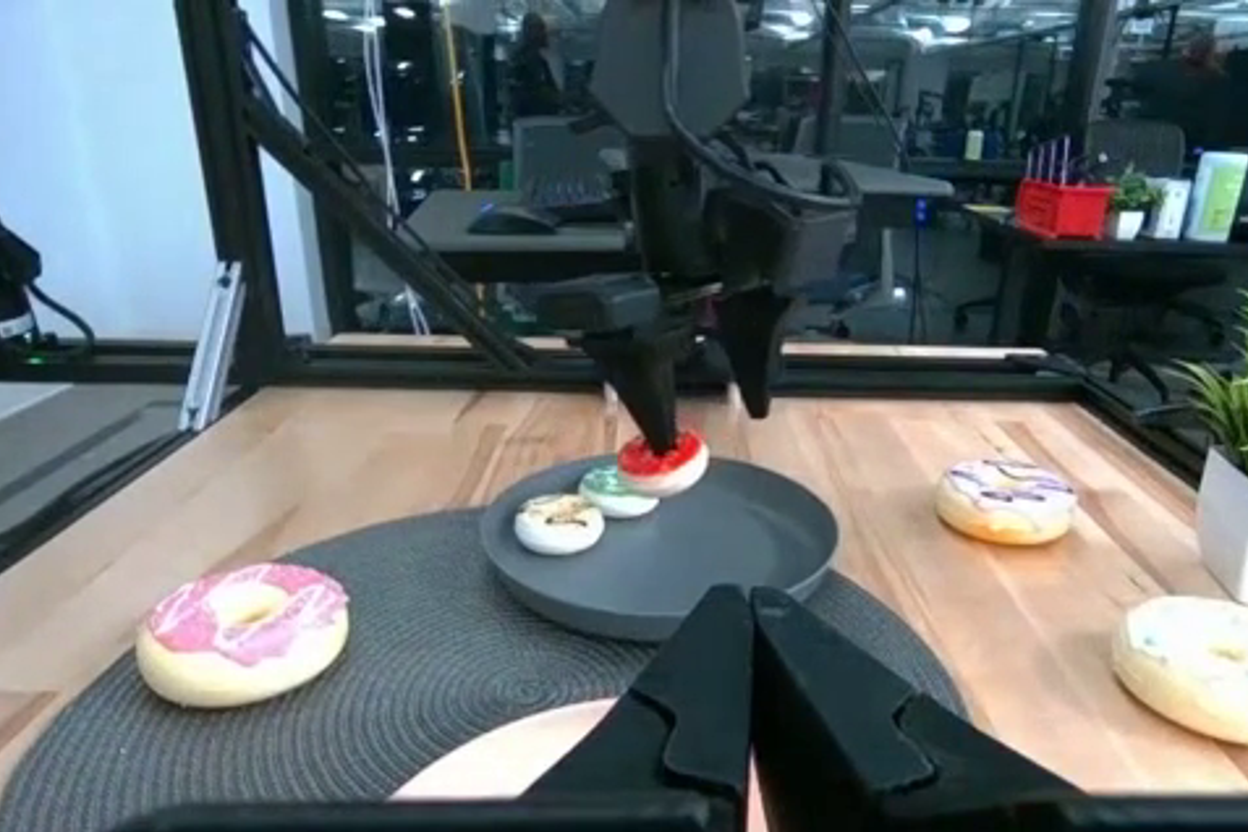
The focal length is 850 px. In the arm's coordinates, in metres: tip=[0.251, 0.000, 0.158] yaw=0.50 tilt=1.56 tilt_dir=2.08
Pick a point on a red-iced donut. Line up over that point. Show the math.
Red-iced donut: at (663, 474)
Spot straight below the gripper: below the picture
Gap right in the picture ≈ -0.016 m
Gap up in the picture ≈ 0.321 m
Picture right, in the arm's axes = (cos(yaw), sin(yaw)) = (cos(0.50), sin(0.50)) = (0.878, 0.479)
Picture up, in the arm's axes = (-sin(yaw), cos(yaw)) = (-0.479, 0.878)
Move = gap right * picture right + gap up * picture up = -0.016 * (0.878, 0.479) + 0.321 * (-0.479, 0.878) = (-0.168, 0.274) m
New position = tip + move = (0.251, 0.000) + (-0.168, 0.274) = (0.083, 0.274) m
Distance to move = sqrt((-0.168)^2 + 0.274^2) = 0.321 m
Lined up already (within 0.02 m)? 0.321 >= 0.02, so no
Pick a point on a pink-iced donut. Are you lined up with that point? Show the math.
Pink-iced donut: at (244, 631)
Spot straight below the gripper: below the picture
Gap right in the picture ≈ -0.189 m
Gap up in the picture ≈ 0.209 m
Picture right, in the arm's axes = (cos(yaw), sin(yaw)) = (cos(0.50), sin(0.50)) = (0.878, 0.479)
Picture up, in the arm's axes = (-sin(yaw), cos(yaw)) = (-0.479, 0.878)
Move = gap right * picture right + gap up * picture up = -0.189 * (0.878, 0.479) + 0.209 * (-0.479, 0.878) = (-0.266, 0.093) m
New position = tip + move = (0.251, 0.000) + (-0.266, 0.093) = (-0.015, 0.093) m
Distance to move = sqrt((-0.266)^2 + 0.093^2) = 0.282 m
Lined up (within 0.02 m)? 0.282 >= 0.02, so no
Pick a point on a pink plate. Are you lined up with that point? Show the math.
Pink plate: at (493, 767)
Spot straight below the gripper: below the picture
Gap right in the picture ≈ -0.072 m
Gap up in the picture ≈ 0.142 m
Picture right, in the arm's axes = (cos(yaw), sin(yaw)) = (cos(0.50), sin(0.50)) = (0.878, 0.479)
Picture up, in the arm's axes = (-sin(yaw), cos(yaw)) = (-0.479, 0.878)
Move = gap right * picture right + gap up * picture up = -0.072 * (0.878, 0.479) + 0.142 * (-0.479, 0.878) = (-0.131, 0.090) m
New position = tip + move = (0.251, 0.000) + (-0.131, 0.090) = (0.120, 0.090) m
Distance to move = sqrt((-0.131)^2 + 0.090^2) = 0.159 m
Lined up (within 0.02 m)? 0.159 >= 0.02, so no
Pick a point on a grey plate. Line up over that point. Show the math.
Grey plate: at (744, 532)
Spot straight below the gripper: below the picture
Gap right in the picture ≈ 0.031 m
Gap up in the picture ≈ 0.357 m
Picture right, in the arm's axes = (cos(yaw), sin(yaw)) = (cos(0.50), sin(0.50)) = (0.878, 0.479)
Picture up, in the arm's axes = (-sin(yaw), cos(yaw)) = (-0.479, 0.878)
Move = gap right * picture right + gap up * picture up = 0.031 * (0.878, 0.479) + 0.357 * (-0.479, 0.878) = (-0.144, 0.328) m
New position = tip + move = (0.251, 0.000) + (-0.144, 0.328) = (0.107, 0.328) m
Distance to move = sqrt((-0.144)^2 + 0.328^2) = 0.358 m
Lined up already (within 0.02 m)? 0.358 >= 0.02, so no
